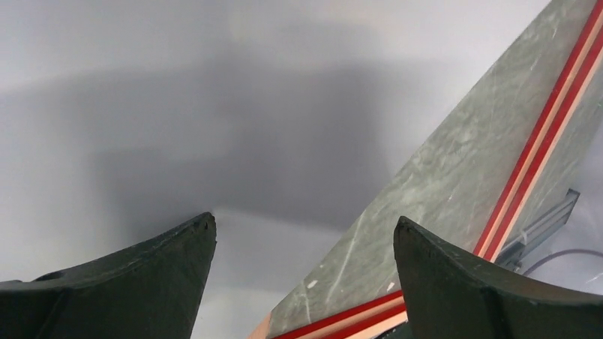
- Teleop check — nudging the hand 37 cm forward, would it still be short of the wood strip at column 553, row 101?
- No.
- Side offset from my fingertips to the wood strip at column 553, row 101? Roughly is fine.
- 25 cm to the right.
